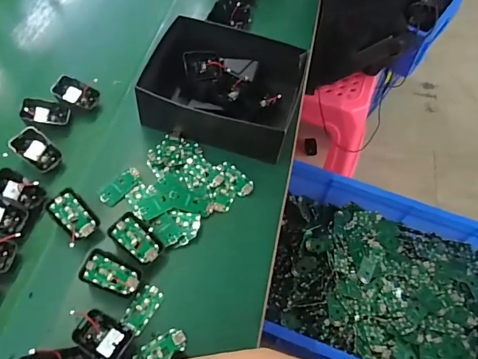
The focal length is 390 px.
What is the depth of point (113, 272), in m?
0.476
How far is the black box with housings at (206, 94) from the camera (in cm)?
66.1
